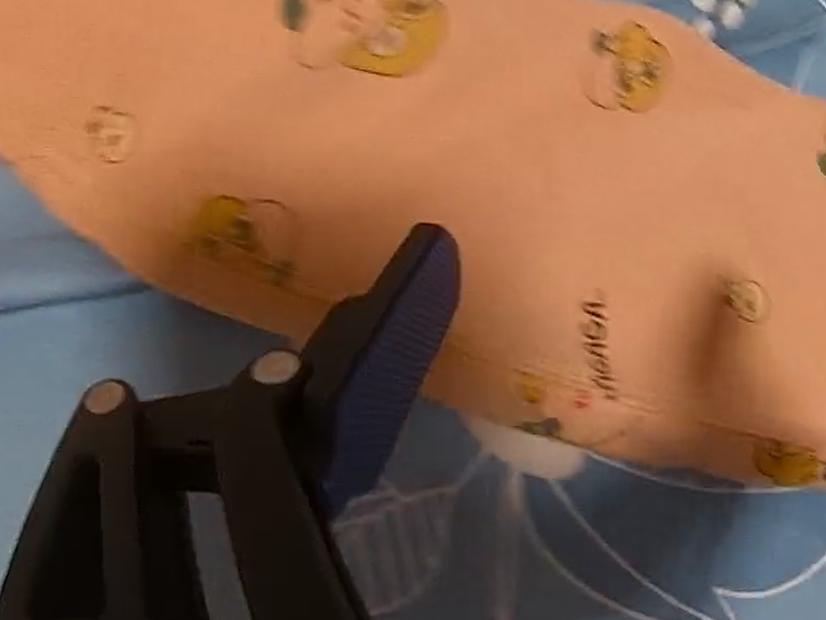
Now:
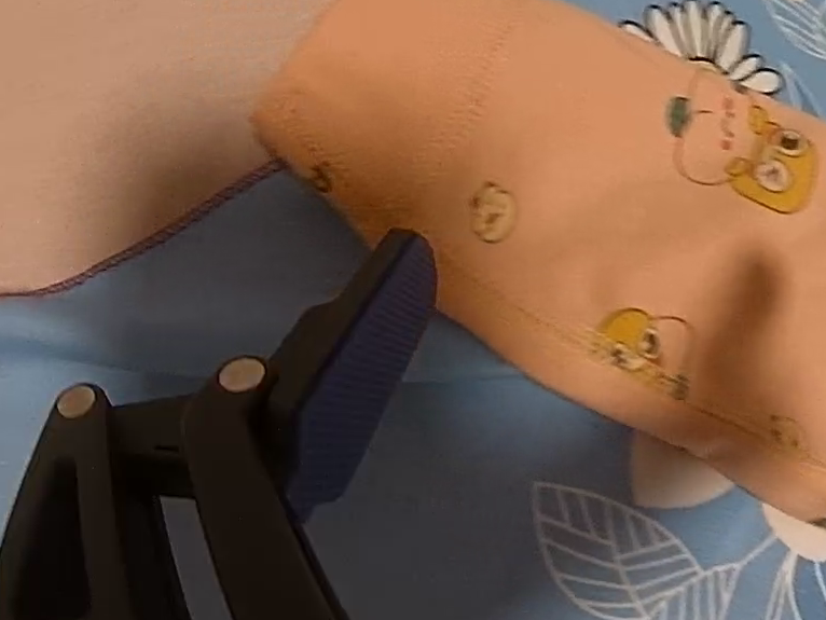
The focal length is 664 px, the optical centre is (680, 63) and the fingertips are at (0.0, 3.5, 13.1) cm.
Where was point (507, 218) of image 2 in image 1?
[128, 138]
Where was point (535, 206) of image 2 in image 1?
[155, 123]
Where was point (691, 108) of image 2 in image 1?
out of view
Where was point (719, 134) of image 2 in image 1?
[341, 18]
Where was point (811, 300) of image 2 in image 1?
[447, 165]
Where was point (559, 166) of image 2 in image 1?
[179, 84]
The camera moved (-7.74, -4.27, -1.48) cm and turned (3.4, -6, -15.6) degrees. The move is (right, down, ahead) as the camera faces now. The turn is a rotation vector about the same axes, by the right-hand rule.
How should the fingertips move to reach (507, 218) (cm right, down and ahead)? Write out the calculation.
Match in image 1: (128, 138)
Lens distortion: too large to triangulate
Depth ≈ 13.6 cm
Right of the camera ≈ -3.7 cm
Down from the camera ≈ 3.3 cm
From the fingertips = (right, down, depth) − fingertips = (-3.7, 3.3, 13.6) − (0.0, 3.5, 13.1) = (-3.7, -0.2, 0.5) cm
Would the fingertips close on that exact spot? maybe
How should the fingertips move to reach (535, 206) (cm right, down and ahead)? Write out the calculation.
Match in image 1: (155, 123)
Lens distortion: too large to triangulate
Depth ≈ 14.0 cm
Right of the camera ≈ -3.2 cm
Down from the camera ≈ 3.1 cm
From the fingertips = (right, down, depth) − fingertips = (-3.2, 3.1, 14.0) − (0.0, 3.5, 13.1) = (-3.2, -0.4, 0.9) cm
Would the fingertips close on that exact spot? maybe
